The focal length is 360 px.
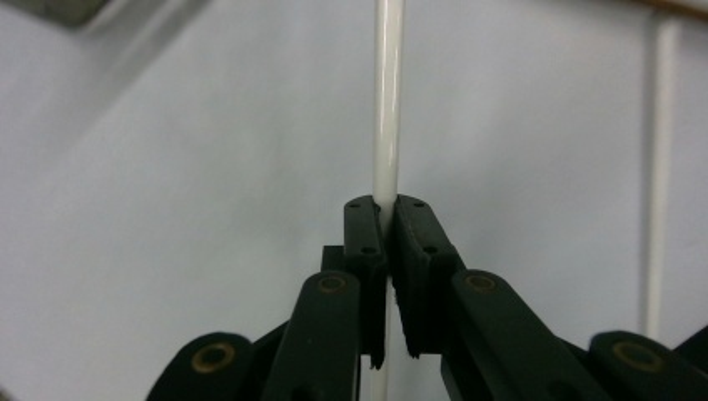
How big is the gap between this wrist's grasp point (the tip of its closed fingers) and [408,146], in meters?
0.04

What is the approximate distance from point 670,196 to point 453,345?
13.7 cm

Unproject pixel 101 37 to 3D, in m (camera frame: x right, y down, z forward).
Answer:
(-0.096, -0.062, 0.136)

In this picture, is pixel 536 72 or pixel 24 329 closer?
pixel 536 72

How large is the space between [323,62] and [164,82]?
0.06 metres

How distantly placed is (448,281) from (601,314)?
0.417ft

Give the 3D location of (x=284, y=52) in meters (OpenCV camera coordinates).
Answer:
(-0.026, -0.056, 0.137)

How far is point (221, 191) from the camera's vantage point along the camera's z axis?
5.77 inches

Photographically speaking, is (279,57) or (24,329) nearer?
(279,57)

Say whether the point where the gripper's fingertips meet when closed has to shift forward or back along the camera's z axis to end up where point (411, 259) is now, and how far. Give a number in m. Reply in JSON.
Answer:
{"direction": "back", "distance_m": 0.039}

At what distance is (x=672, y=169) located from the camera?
5.61 inches

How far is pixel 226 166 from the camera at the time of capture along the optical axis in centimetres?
14.5

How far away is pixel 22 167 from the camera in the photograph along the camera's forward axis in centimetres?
14.5

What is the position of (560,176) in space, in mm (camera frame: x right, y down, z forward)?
(82, -10, 144)

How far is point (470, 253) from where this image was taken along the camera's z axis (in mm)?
150

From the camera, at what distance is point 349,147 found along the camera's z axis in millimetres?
143

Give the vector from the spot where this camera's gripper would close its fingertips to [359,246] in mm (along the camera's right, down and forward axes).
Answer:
(-8, 2, -40)

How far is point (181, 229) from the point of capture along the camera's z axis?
14.9cm

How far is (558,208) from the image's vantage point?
5.75 inches

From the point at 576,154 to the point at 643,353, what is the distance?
0.364 ft

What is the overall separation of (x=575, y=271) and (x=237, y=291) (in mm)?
142

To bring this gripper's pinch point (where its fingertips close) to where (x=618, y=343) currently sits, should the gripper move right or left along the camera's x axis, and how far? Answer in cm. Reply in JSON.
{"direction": "right", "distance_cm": 2.9}

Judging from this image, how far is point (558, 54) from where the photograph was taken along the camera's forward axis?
0.445ft

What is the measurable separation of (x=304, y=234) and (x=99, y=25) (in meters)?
0.11
